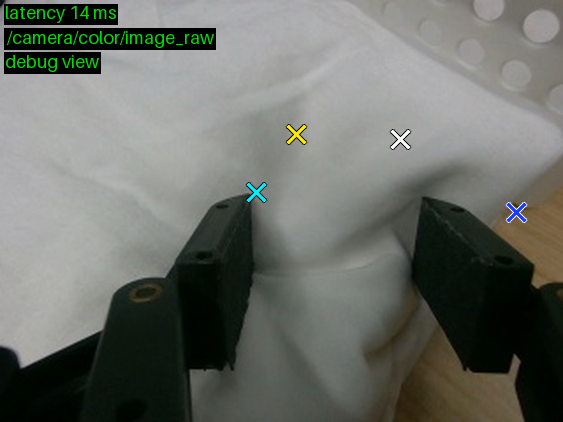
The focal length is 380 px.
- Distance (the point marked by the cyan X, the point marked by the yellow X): 2.6 cm
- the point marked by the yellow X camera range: 13.4 cm
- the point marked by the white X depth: 12.2 cm
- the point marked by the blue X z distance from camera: 14.6 cm
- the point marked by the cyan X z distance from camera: 12.5 cm
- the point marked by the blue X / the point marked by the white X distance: 6.3 cm
